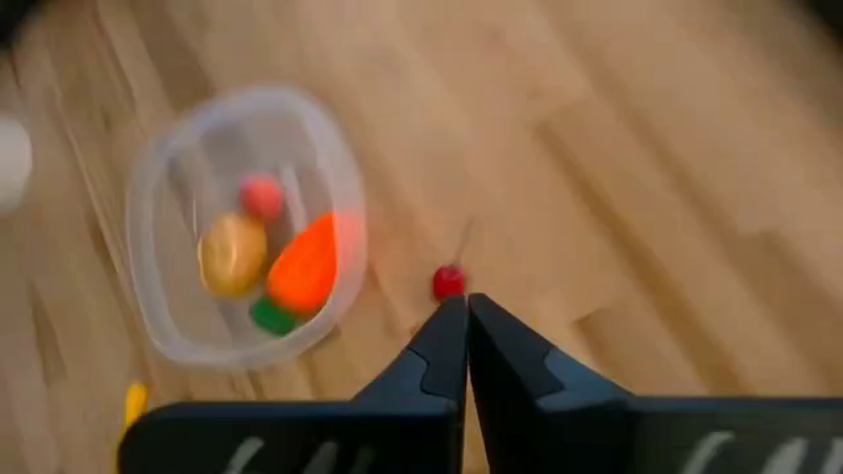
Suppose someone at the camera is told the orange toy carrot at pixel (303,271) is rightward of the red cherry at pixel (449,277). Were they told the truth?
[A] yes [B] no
B
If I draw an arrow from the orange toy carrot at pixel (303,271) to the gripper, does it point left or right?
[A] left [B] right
B
